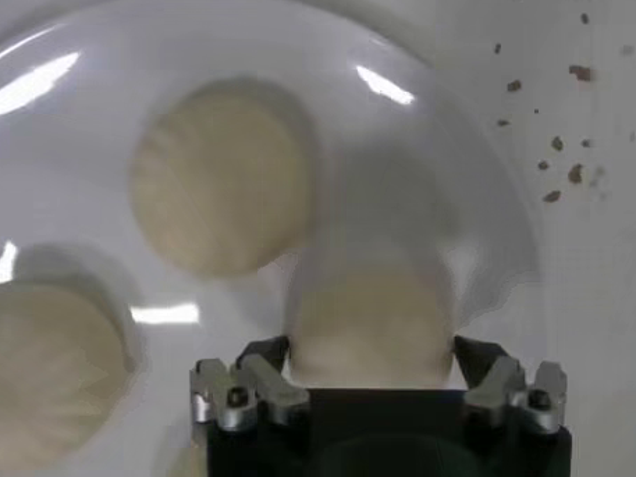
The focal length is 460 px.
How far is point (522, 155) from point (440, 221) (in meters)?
0.060

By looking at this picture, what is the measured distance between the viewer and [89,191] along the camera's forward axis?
0.221m

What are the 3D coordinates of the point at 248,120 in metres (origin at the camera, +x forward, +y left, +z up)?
(0.215, 0.032, 0.055)

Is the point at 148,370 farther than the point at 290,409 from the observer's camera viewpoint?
Yes

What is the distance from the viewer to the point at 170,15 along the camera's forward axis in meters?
0.204

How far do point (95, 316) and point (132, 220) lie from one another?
4.9 cm

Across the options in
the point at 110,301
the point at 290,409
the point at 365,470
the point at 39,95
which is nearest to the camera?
the point at 365,470

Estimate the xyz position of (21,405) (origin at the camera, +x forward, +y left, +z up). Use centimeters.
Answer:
(21.7, 13.5, -7.6)

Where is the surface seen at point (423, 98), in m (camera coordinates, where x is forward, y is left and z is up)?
(0.216, -0.051, 0.068)

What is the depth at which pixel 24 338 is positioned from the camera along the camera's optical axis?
0.216 metres

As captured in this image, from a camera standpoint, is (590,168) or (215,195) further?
(590,168)

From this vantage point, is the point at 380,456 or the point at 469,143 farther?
the point at 469,143

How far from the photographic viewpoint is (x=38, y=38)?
0.200m

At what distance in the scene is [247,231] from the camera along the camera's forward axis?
0.220 metres

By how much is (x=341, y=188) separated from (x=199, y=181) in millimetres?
68

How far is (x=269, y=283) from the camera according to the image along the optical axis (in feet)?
0.766

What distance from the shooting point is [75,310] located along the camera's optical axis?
22.2 centimetres

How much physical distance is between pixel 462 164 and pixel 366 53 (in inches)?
2.81

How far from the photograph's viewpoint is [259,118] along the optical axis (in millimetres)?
216

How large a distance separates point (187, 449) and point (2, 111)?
0.589 feet

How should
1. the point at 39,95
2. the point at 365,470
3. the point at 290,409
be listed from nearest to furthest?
the point at 365,470 < the point at 290,409 < the point at 39,95

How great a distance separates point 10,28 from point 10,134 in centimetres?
5.5

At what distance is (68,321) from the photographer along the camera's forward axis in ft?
0.723
